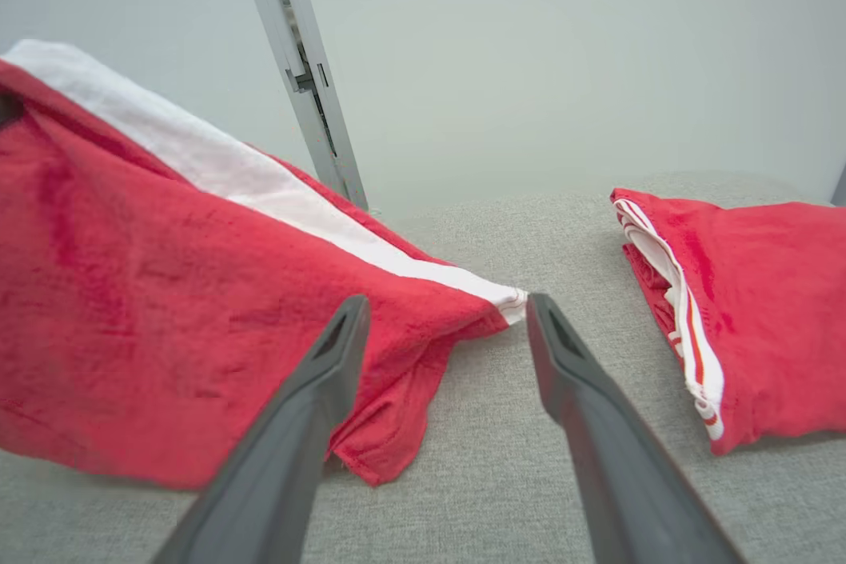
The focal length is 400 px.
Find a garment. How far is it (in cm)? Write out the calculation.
Location: (121, 308)
Edges: (95, 473), (268, 154)
Apparent size = sqrt((268 - 95)^2 + (473 - 154)^2) = 363 px
Real size ≈ 18.0 cm
Depth = focal length * real size / apparent size = 400 * 18.0 / 363 = 19.8 cm
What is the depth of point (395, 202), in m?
0.761
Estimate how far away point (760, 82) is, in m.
0.630
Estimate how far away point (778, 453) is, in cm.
16.7
